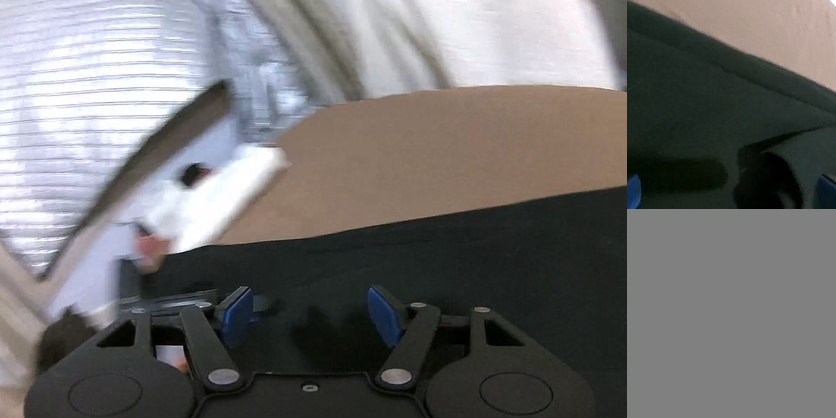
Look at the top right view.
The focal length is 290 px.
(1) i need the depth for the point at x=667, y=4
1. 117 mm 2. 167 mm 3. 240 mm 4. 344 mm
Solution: 3
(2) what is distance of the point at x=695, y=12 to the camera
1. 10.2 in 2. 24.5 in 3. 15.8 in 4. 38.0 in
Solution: 1
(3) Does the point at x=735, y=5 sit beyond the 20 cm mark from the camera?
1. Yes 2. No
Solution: 1
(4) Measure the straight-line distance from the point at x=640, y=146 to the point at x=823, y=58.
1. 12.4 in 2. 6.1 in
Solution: 1
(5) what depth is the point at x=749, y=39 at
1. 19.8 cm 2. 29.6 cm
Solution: 2
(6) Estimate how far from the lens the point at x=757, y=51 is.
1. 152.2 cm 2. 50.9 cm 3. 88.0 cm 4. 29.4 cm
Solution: 4
